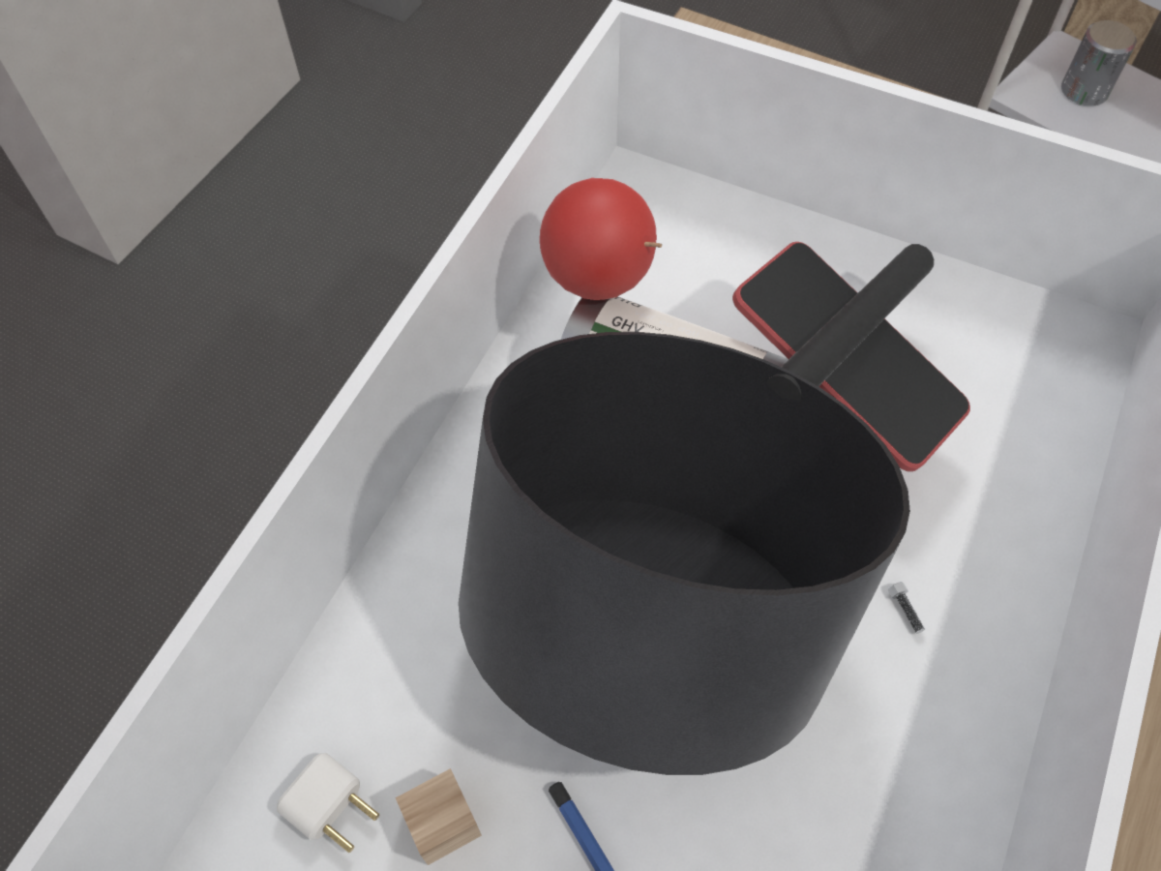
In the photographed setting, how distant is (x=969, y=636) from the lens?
23.81 inches

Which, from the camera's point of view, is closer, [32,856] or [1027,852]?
[32,856]

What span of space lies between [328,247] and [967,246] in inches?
55.92

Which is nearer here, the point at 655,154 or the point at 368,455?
the point at 368,455

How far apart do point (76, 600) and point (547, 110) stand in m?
1.266

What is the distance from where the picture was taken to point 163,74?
1.826 metres

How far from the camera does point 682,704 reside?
0.458 meters

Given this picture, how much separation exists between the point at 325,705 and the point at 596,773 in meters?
0.151

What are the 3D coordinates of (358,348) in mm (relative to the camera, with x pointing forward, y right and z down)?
(1826, -375, -146)

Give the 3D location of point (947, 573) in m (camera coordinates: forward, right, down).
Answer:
(0.624, 0.212, 0.080)

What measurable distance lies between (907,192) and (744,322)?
13.8 cm

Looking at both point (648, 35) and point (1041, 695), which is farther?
point (648, 35)

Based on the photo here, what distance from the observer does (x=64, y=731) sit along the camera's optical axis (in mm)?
1497

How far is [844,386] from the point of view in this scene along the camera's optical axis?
0.613m

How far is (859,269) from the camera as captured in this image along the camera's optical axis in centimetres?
74.0

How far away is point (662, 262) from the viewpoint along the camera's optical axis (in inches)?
29.29

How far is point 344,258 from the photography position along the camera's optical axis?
1927 mm
